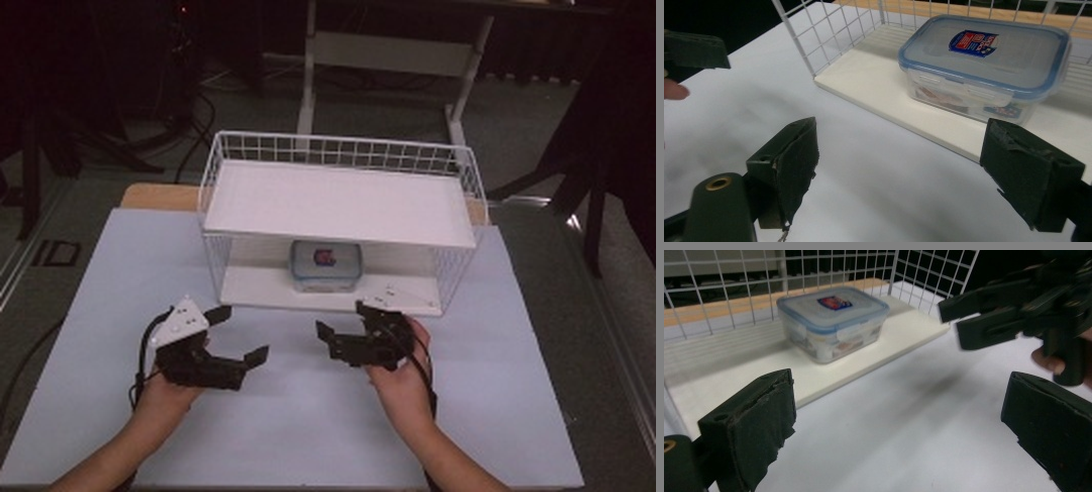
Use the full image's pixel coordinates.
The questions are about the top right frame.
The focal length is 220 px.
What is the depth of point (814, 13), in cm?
48.2
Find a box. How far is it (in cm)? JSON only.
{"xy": [984, 65], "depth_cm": 17.0}
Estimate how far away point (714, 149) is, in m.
0.258
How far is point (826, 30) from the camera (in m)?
0.413
